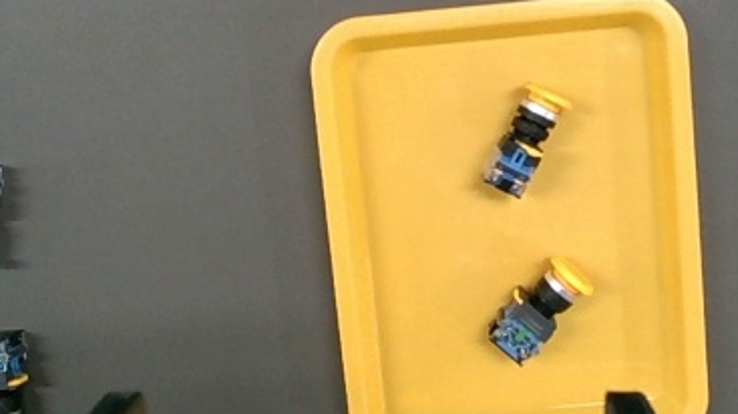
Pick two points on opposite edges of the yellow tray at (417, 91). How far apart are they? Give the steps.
True size ≈ 26.8 cm
Edge pixels: (330, 247), (696, 214)
Apparent size = √((696 - 330)² + (247 - 214)²) = 367 px
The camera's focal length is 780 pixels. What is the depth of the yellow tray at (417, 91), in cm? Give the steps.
Distance from the camera = focal length × true size / apparent size = 780 × 26.8 / 367 = 57.0 cm
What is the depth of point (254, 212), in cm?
59.5
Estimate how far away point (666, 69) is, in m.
0.56
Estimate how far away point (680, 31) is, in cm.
55.0
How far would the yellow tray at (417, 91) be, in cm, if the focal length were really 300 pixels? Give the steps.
Distance from the camera = focal length × true size / apparent size = 300 × 26.8 / 367 = 21.9 cm
